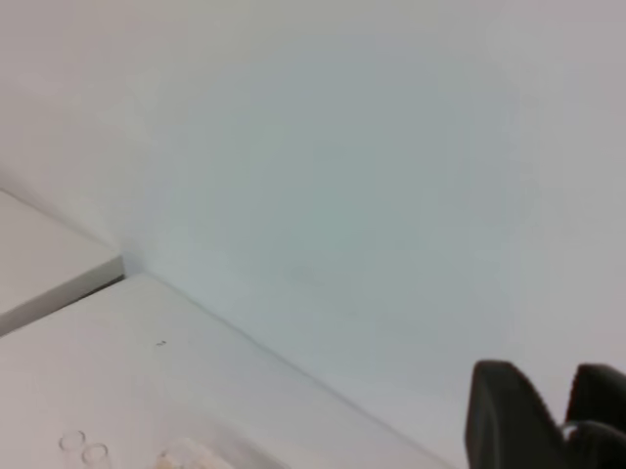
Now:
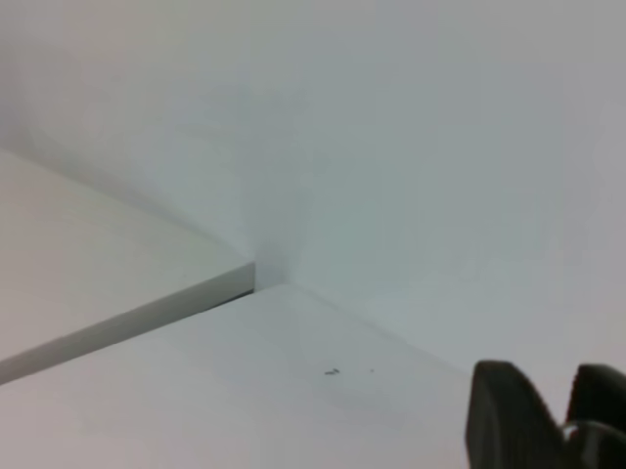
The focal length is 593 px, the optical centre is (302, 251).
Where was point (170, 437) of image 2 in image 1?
[44, 398]
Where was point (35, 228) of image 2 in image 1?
out of view
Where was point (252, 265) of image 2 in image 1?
[120, 257]
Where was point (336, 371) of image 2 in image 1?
[164, 343]
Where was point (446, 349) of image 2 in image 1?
[241, 321]
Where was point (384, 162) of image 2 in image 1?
[188, 198]
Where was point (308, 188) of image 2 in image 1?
[147, 208]
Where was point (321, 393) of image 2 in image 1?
[151, 359]
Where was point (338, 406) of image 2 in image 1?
[161, 368]
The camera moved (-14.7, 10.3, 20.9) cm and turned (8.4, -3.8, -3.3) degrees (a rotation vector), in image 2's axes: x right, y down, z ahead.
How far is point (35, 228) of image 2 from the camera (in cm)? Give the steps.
In image 1: out of view, so can't triangulate
Depth by eye: about 67.7 cm
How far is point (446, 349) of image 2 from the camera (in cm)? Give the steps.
In image 1: (241, 321)
Lens distortion: small
Without the rotation = (241, 321) rotated by (-8.4, 3.8, 3.3) degrees = (273, 408)
Shift in x = 273 - 446 = -173 px
Pixels from centre = 273 - 302 = -29 px
Depth = (focal length * move right - pixels from centre * move ahead) / shift = (593 * (-14.7) - (-29) * 20.9) / (-173) = (-8717.1 - (-606.1)) / (-173) = -8111 / (-173) = 46.9 cm
